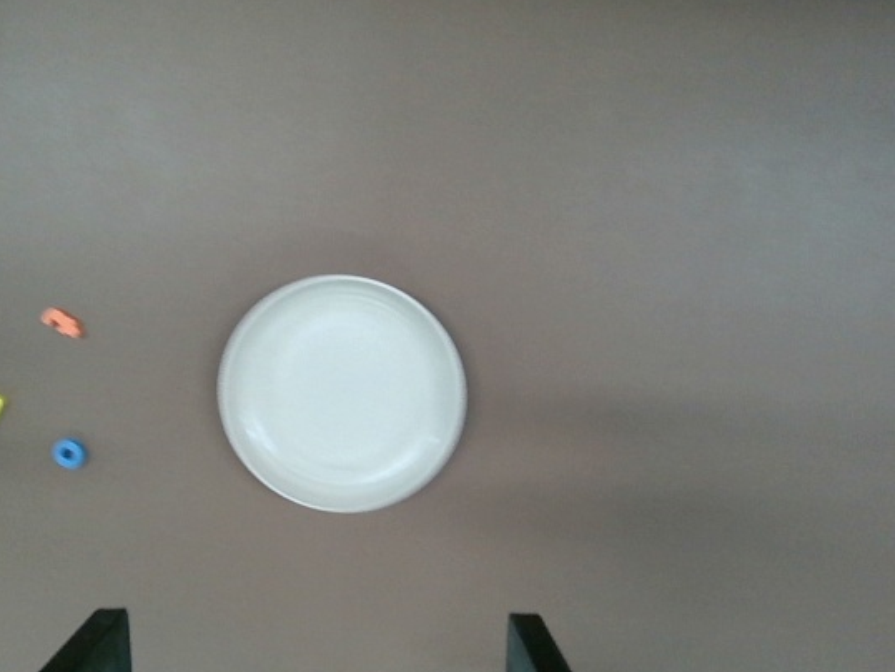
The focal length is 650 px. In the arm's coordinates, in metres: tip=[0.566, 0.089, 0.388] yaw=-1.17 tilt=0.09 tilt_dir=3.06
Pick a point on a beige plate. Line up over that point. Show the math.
Beige plate: at (341, 391)
Going straight down, the gripper lands at: (367, 377)
Offset right in the picture ≈ -0.022 m
Offset up in the picture ≈ -0.013 m
Picture right, in the arm's axes = (cos(yaw), sin(yaw)) = (cos(-1.17), sin(-1.17)) = (0.390, -0.921)
Picture up, in the arm's axes = (-sin(yaw), cos(yaw)) = (0.921, 0.390)
Move = offset right × picture right + offset up × picture up = -0.022 × (0.390, -0.921) + (-0.013) × (0.921, 0.390) = (-0.021, 0.015) m
Target = tip + move = (0.566, 0.089) + (-0.021, 0.015) = (0.545, 0.104) m
Distance to move = √((-0.021)² + 0.015²) = 0.026 m
Lined up already (within 0.02 m)? 0.026 ≥ 0.02, so no
